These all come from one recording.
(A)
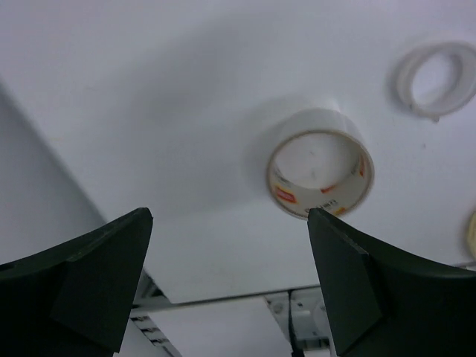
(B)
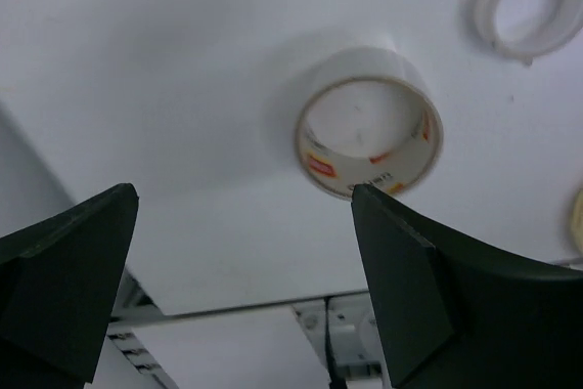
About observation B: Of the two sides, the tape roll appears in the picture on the right.
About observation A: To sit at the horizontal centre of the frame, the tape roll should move left.
